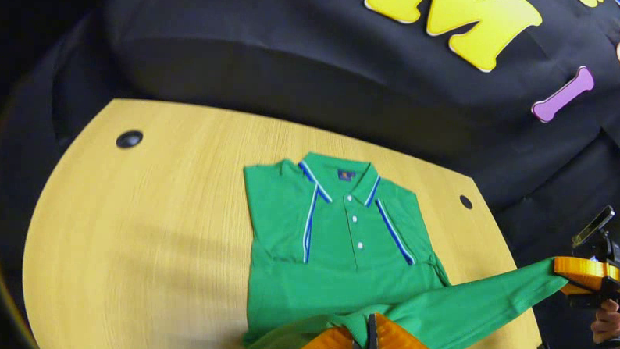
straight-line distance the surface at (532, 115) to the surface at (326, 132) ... 57.9 centimeters.
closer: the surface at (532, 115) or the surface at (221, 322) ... The surface at (221, 322).
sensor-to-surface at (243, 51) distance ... 40.9 centimeters.
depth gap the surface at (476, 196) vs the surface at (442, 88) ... 17.2 centimeters.
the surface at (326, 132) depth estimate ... 57.9 centimeters.
